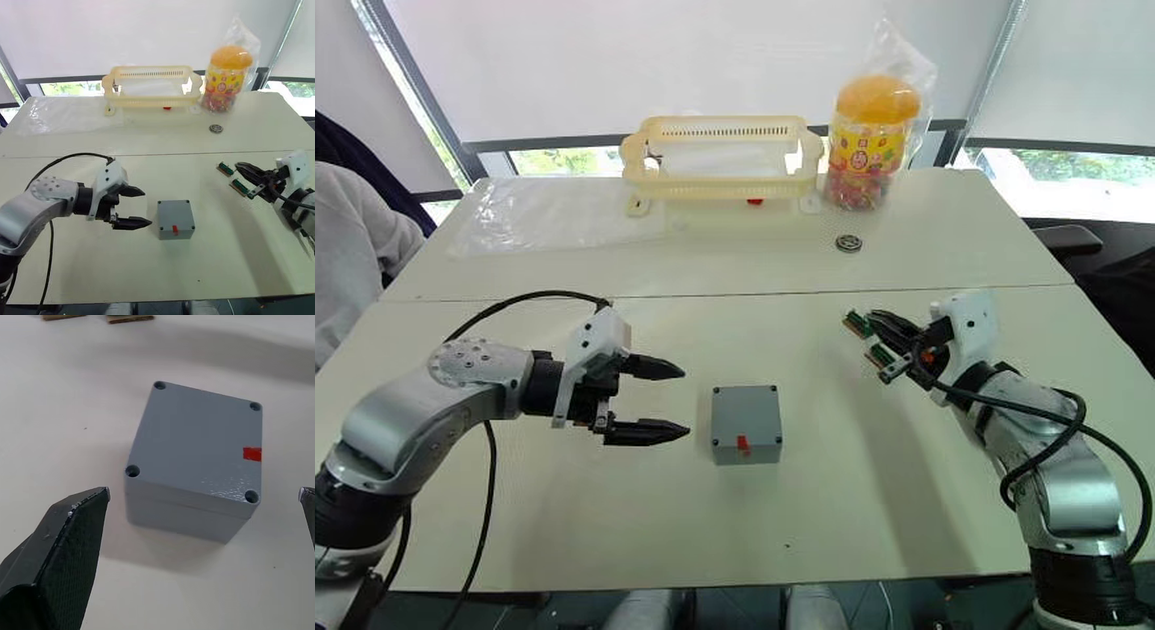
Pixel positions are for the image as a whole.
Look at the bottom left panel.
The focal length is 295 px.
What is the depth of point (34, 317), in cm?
29.9
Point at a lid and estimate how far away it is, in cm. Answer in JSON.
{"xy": [196, 441], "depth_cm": 16.4}
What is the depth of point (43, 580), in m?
0.057
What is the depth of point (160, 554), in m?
0.182
